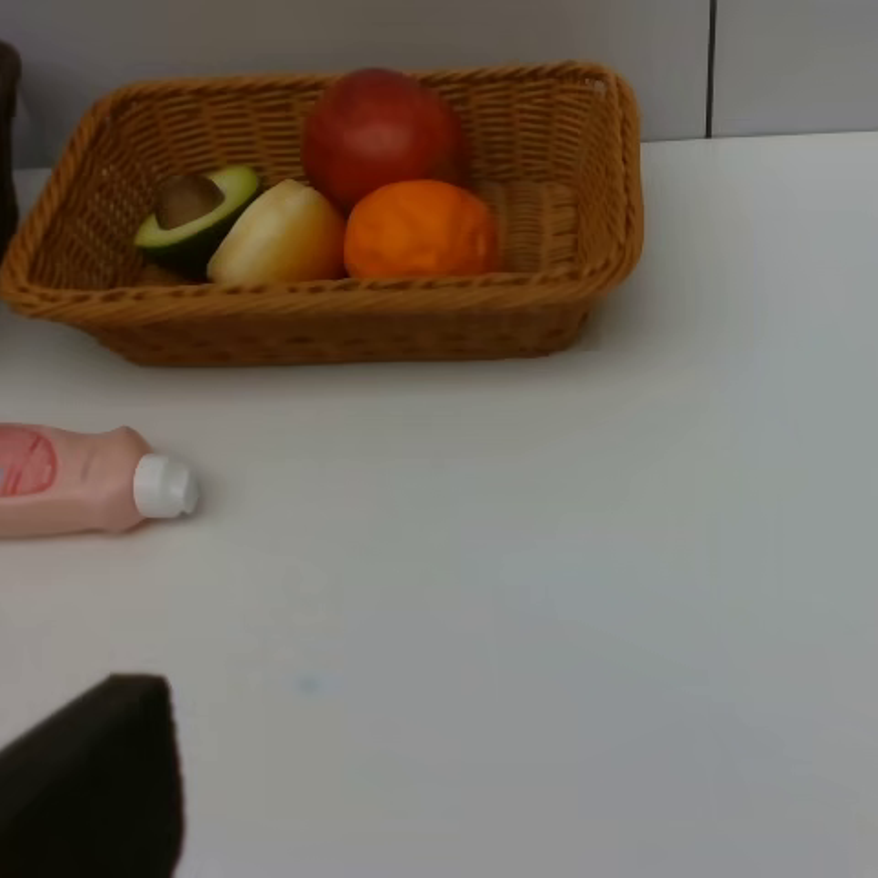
Tell me the sideways distance I'd have to cover to line up with the tangerine. In cm, please. Answer: left 7.3 cm
how far is the pink bottle off the gripper centerline, left or right (cm)? Answer: left 22.1 cm
